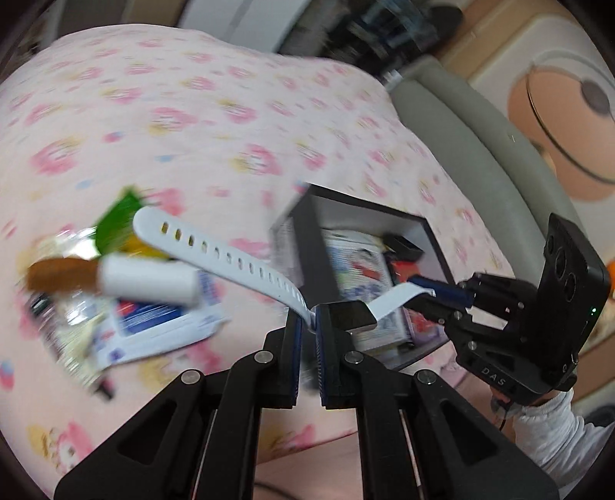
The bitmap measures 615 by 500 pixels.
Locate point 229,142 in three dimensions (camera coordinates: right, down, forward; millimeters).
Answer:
(-136, -196, 377)

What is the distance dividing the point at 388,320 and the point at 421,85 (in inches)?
55.52

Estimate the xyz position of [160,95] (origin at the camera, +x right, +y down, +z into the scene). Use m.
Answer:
(-0.302, -0.326, 0.342)

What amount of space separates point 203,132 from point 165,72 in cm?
28.8

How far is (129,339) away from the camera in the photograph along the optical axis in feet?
0.558

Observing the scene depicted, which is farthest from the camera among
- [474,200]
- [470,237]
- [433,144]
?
[433,144]

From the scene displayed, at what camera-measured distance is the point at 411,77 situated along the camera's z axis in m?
1.038

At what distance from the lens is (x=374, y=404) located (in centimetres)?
5.7

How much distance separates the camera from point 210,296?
0.776 ft

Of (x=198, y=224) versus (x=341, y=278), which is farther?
(x=341, y=278)

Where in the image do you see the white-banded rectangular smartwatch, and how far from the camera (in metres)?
(352, 315), 0.117 metres

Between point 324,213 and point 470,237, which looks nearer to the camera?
point 324,213

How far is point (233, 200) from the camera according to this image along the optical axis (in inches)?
12.79

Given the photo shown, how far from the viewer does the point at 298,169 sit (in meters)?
0.449

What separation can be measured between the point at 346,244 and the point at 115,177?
1.182 feet

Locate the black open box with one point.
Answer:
(369, 215)

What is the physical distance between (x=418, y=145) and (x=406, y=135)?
5.9 centimetres

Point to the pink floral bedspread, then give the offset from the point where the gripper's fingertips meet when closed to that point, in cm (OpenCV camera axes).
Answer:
(192, 115), offset (-21.7, -29.8, 23.3)

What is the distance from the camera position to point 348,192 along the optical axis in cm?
50.6

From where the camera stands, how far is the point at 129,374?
16.0 cm
